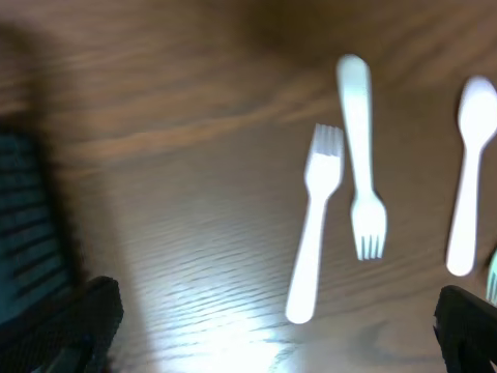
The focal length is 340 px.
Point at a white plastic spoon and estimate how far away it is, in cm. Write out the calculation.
Position in the image: (479, 112)
Opposite edges: (466, 273), (483, 77)
Size in the image = sqrt((483 - 466)**2 + (273 - 77)**2) = 197 px
True size ~ 15.9 cm
Distance from the camera = focal length * true size / size in the image = 340 * 15.9 / 197 = 27.4 cm
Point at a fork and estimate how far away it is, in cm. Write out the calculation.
Position in the image: (323, 175)
Opposite edges: (298, 323), (331, 126)
Size in the image = sqrt((331 - 298)**2 + (323 - 126)**2) = 200 px
True size ~ 16.2 cm
Distance from the camera = focal length * true size / size in the image = 340 * 16.2 / 200 = 27.5 cm
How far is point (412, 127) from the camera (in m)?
0.268
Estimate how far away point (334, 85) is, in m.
0.262
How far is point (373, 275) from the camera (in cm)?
27.6
